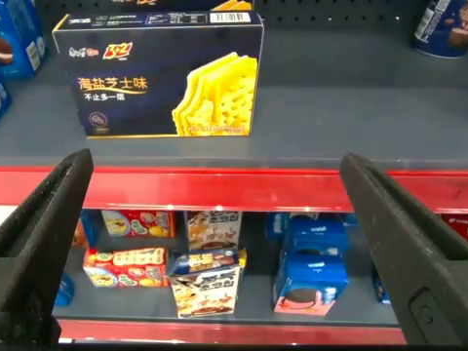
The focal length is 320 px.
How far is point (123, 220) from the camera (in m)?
0.656
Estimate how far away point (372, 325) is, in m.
0.557
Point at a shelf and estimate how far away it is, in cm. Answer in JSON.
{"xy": [201, 185], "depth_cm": 28.0}
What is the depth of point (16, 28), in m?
0.343
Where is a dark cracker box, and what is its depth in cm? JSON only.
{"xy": [167, 79], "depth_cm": 26.2}
